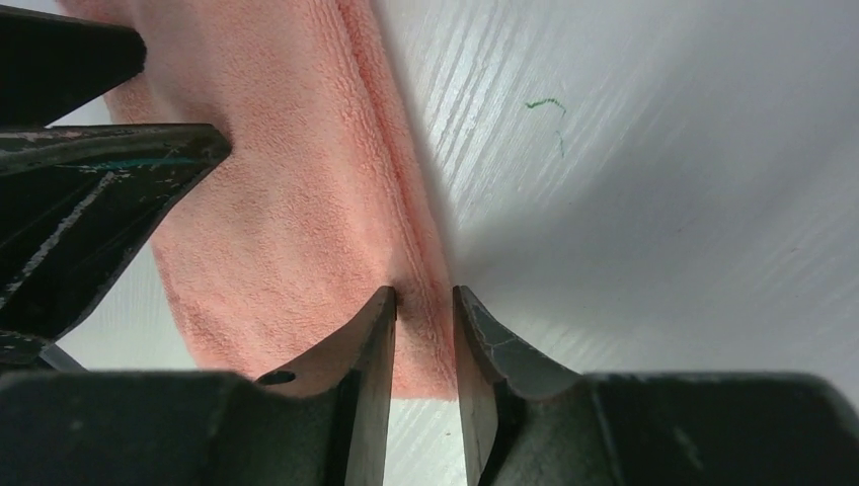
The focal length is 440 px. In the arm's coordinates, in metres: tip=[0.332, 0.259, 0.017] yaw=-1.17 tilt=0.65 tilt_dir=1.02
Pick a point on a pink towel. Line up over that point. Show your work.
Pink towel: pixel (302, 228)
Spot straight below the gripper: (423, 293)
Offset right in the image ~ -0.047 m
Offset up in the image ~ 0.017 m
Image right, in the arm's axes = (cos(yaw), sin(yaw)) = (cos(-1.17), sin(-1.17)) = (0.390, -0.921)
Image up, in the arm's axes = (-sin(yaw), cos(yaw)) = (0.921, 0.390)
Move = offset right * image right + offset up * image up = -0.047 * (0.390, -0.921) + 0.017 * (0.921, 0.390) = (-0.003, 0.050) m
New position = tip + move = (0.332, 0.259) + (-0.003, 0.050) = (0.329, 0.309) m
Distance to move = sqrt((-0.003)**2 + 0.050**2) = 0.050 m
Already lined up (within 0.02 m)? 0.050 >= 0.02, so no
